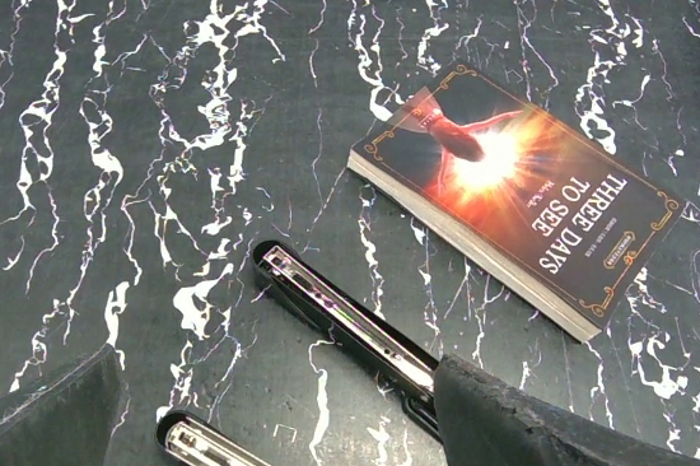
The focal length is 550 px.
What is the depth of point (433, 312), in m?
0.38
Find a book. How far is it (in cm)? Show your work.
Position in the image: (514, 187)
Edges: (394, 112), (635, 274)
Span in pixels = sqrt((635 - 394)^2 + (274 - 112)^2) = 290 px
Real span: about 20.7 cm
Distance = focal length * real span / span in pixels = 550 * 20.7 / 290 = 39.3 cm
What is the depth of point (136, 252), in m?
0.39
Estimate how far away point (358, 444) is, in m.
0.34
